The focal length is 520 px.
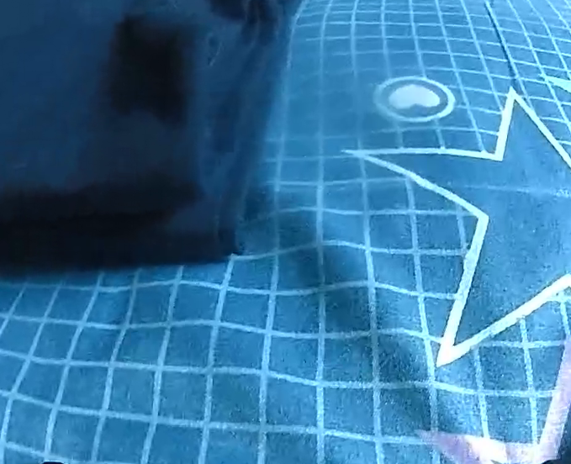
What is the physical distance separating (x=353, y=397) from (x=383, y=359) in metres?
0.01

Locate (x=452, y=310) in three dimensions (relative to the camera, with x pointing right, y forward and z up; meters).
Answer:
(0.043, 0.129, -0.019)

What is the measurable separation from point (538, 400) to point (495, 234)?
51 mm

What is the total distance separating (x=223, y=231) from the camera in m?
0.15

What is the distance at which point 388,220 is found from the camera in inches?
5.88

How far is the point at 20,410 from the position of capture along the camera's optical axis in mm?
120

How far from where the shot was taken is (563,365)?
11.7 cm

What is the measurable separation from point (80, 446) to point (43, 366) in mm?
27

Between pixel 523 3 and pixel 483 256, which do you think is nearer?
pixel 483 256

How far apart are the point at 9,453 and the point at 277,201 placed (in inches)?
4.11

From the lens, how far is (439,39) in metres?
0.21

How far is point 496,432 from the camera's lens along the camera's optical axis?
10.9 cm

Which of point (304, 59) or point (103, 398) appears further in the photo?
point (304, 59)

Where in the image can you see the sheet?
(221, 382)

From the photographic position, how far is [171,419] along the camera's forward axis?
118 millimetres

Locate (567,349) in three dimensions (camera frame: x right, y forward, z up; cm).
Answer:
(7.4, 11.9, -2.8)

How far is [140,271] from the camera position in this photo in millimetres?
147

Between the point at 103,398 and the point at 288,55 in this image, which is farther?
the point at 288,55
